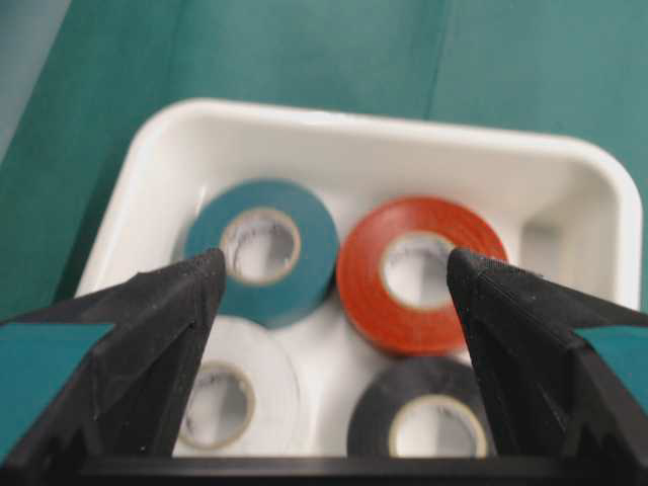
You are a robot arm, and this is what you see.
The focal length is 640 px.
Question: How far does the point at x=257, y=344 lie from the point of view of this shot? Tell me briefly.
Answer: The point at x=257, y=344 is at a depth of 27 centimeters.

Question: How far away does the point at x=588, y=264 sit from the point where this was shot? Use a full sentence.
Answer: The camera sees the point at x=588, y=264 at a depth of 27 centimeters.

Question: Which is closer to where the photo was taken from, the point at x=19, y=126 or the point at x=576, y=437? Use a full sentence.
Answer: Weighing the point at x=19, y=126 against the point at x=576, y=437 for camera distance, the nearer is the point at x=576, y=437.

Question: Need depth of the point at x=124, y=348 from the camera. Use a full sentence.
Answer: The distance between the lens and the point at x=124, y=348 is 9 centimeters.

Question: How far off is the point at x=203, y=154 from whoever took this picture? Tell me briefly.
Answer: The depth at the point at x=203, y=154 is 31 centimeters.

